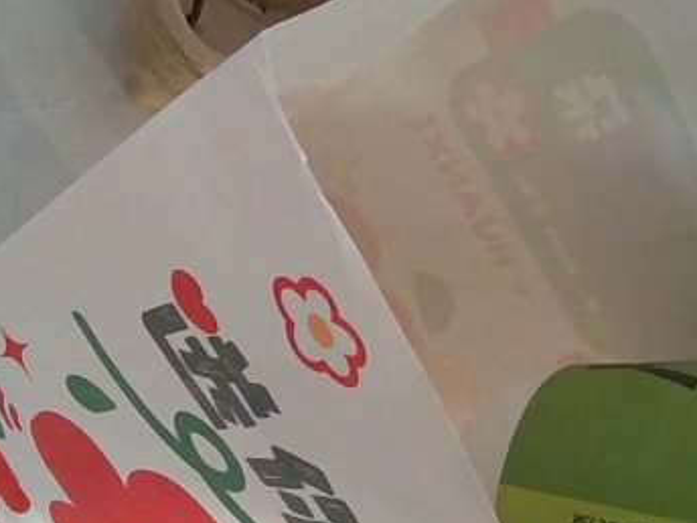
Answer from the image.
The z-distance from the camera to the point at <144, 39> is 32 centimeters.
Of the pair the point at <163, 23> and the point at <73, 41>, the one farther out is the point at <73, 41>.
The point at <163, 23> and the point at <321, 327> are 24 centimeters apart.
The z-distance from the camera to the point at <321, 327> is 11 centimeters.
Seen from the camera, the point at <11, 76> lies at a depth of 35 centimeters.
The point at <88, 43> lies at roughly 38 centimeters from the camera.
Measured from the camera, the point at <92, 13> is 38 centimeters away.
